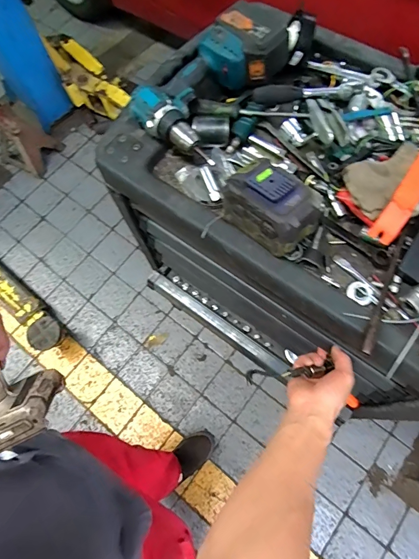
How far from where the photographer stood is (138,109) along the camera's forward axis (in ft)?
1.818

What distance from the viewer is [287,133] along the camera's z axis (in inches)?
22.75

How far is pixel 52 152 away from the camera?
1853 mm

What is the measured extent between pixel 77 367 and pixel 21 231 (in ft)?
2.345

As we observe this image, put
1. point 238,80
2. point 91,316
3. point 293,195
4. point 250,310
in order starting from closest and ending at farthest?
point 293,195
point 238,80
point 250,310
point 91,316

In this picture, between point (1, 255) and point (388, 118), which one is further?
point (1, 255)

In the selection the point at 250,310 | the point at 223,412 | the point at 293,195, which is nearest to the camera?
the point at 293,195

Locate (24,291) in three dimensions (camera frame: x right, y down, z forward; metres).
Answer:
(-0.757, 0.050, 1.497)

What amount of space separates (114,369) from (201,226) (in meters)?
1.088

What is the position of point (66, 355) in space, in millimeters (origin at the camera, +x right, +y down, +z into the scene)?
(-573, 303, 1469)

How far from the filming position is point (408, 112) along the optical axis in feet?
1.909

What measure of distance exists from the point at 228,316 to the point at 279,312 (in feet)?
0.883

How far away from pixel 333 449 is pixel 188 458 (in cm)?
51.5

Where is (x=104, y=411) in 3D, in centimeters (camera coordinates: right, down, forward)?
(-39.9, 50.1, 139.3)

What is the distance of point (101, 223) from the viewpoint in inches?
66.78

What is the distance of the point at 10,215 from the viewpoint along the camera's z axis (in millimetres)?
1750

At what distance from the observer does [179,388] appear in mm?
1405

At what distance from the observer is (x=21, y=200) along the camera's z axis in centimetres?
178.7

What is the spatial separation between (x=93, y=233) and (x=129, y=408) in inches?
31.50

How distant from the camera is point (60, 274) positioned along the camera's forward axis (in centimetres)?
162.9

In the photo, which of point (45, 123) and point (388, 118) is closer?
point (388, 118)

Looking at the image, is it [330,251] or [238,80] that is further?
[238,80]

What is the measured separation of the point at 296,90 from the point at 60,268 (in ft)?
4.461
